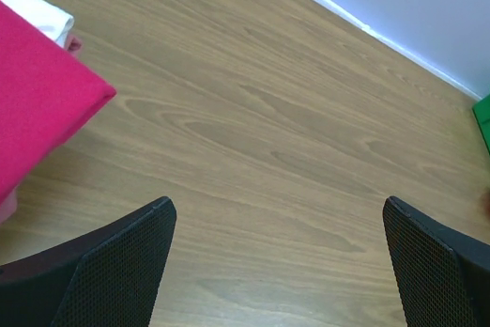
the magenta-red t-shirt at (26, 109) lateral side ... left
